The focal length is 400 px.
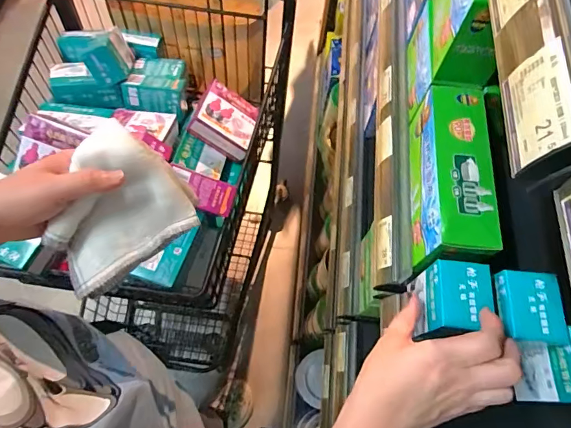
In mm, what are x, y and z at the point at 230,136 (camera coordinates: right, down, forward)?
(-97, -136, 699)

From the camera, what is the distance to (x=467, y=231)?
0.371 metres

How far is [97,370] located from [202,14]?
64.3cm

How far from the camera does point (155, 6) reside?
0.793 m

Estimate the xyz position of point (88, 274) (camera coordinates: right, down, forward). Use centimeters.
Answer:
(-17.5, 5.4, 35.2)

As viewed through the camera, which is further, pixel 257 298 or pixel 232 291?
pixel 257 298

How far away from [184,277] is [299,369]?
0.646 meters

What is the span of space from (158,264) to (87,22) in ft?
1.863

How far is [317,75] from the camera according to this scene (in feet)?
5.534

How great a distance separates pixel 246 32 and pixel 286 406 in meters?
1.082

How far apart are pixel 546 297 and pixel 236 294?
98.9 cm

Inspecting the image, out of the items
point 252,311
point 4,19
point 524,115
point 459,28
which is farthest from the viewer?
point 4,19

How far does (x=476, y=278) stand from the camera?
355 mm

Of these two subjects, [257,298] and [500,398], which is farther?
[257,298]

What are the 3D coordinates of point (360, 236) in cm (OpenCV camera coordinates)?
(14.0, 4.3, 74.3)

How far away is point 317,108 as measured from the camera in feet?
5.444

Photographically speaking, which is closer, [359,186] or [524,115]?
[524,115]

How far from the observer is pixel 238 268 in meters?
1.277

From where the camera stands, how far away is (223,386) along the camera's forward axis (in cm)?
139.0

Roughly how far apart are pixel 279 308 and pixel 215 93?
0.978 metres

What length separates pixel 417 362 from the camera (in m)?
0.314

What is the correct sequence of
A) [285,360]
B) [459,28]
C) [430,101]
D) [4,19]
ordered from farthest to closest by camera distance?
[4,19] → [285,360] → [430,101] → [459,28]

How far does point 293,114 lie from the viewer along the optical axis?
2050mm
